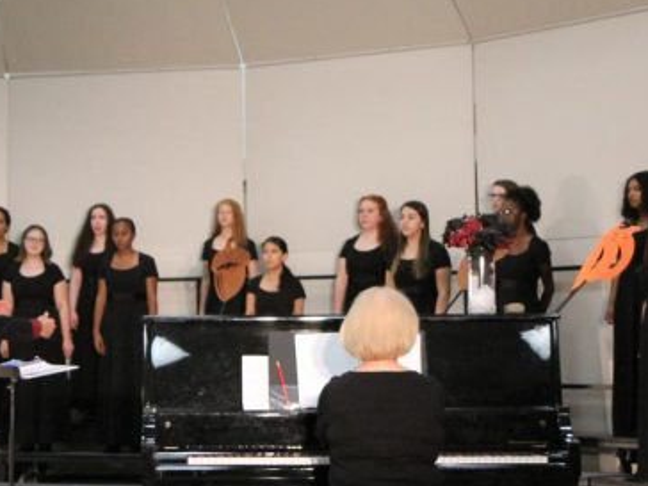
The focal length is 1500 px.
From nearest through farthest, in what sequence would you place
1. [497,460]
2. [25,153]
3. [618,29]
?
1. [497,460]
2. [618,29]
3. [25,153]

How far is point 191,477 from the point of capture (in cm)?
472

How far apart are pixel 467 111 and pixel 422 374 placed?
200 inches

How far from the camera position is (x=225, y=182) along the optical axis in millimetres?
10139

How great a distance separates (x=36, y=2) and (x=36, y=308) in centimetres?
218

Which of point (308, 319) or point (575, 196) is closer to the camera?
point (308, 319)

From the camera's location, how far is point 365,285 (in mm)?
8997

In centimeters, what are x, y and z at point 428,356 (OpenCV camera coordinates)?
(35, 39, 511)

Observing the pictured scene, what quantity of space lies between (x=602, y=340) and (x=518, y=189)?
982 mm

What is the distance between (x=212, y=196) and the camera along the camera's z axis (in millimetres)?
10137

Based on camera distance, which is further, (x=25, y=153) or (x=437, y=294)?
(x=25, y=153)

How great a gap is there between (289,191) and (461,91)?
4.39 ft

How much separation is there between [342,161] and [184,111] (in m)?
1.21

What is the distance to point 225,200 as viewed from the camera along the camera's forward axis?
9612mm

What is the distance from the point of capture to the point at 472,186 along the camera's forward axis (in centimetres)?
940

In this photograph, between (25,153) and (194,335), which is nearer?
(194,335)

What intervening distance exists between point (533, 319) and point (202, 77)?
5.51 metres

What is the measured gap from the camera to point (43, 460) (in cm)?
956

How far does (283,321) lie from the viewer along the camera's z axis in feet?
16.7

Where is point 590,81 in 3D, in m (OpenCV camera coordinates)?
(1.54, -0.94, 8.86)

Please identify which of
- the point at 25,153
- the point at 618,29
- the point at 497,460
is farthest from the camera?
the point at 25,153

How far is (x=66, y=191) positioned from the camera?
33.7 ft

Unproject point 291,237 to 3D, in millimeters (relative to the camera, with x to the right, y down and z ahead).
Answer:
(-221, -35, 9973)
